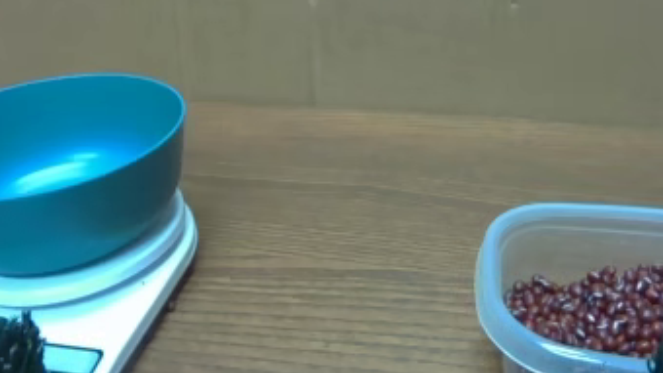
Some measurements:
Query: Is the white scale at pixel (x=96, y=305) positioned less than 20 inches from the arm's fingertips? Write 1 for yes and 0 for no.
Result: 1
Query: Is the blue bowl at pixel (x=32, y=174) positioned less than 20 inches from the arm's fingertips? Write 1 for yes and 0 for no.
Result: 1
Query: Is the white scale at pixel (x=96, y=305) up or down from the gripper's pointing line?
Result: down
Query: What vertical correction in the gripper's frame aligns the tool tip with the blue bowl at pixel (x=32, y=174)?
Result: 5.8 inches down
